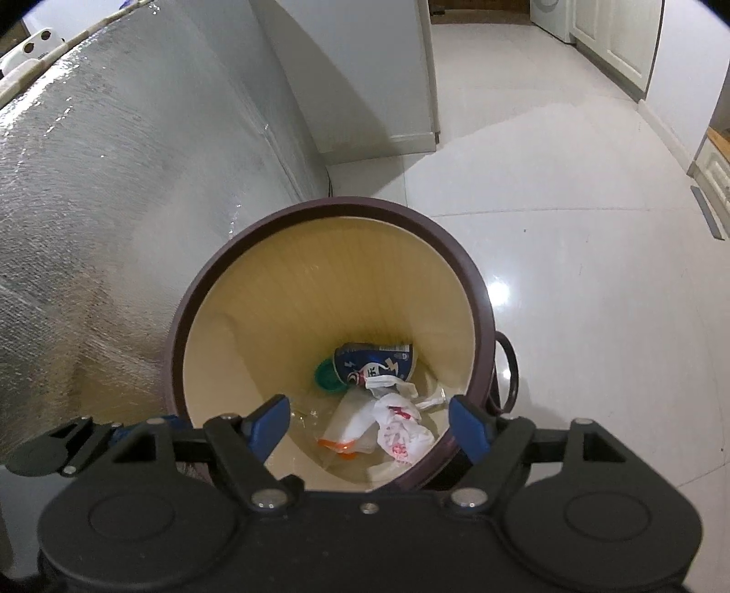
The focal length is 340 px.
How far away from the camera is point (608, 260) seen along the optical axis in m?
0.739

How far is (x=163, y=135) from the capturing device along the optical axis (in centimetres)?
33.2

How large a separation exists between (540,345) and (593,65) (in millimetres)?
1828

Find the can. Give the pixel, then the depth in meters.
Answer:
(374, 360), 0.412 meters

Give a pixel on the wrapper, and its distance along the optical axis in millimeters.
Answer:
(402, 433), 325 millimeters

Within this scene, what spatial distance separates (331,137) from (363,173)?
0.525 feet

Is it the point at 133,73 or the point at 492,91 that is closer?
the point at 133,73

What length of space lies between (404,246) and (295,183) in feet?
1.874

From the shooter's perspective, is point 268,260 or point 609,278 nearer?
point 268,260

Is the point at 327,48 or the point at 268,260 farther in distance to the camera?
the point at 327,48

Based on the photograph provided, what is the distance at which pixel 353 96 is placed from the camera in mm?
848

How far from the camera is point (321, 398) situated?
1.507 ft

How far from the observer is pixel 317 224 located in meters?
0.290

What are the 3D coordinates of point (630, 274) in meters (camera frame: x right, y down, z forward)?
(0.686, -0.113, 0.709)

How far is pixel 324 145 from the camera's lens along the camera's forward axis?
1.002 metres

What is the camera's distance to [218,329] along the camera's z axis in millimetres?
288

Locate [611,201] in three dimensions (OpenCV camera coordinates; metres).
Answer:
(0.737, -0.355, 0.815)

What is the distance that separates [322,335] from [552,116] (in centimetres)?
127.3

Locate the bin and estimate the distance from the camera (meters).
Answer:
[337, 203], 0.273 meters

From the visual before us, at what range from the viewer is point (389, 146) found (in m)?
1.012
